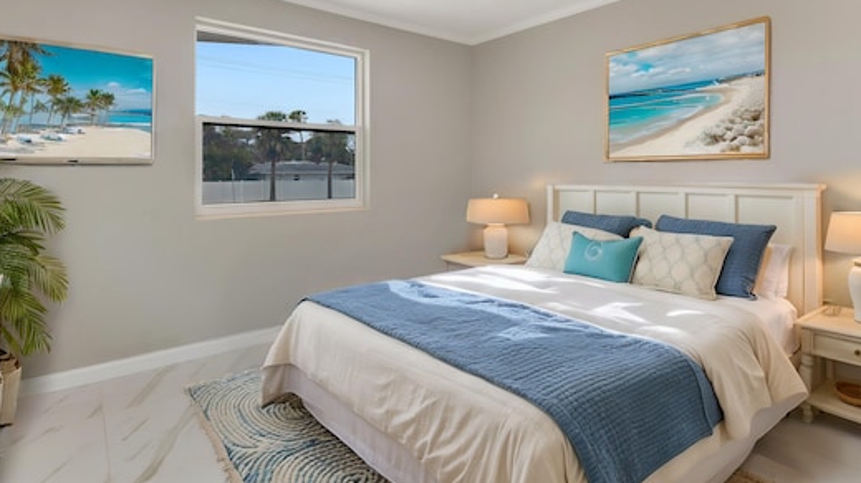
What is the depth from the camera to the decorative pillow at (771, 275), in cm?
261.3
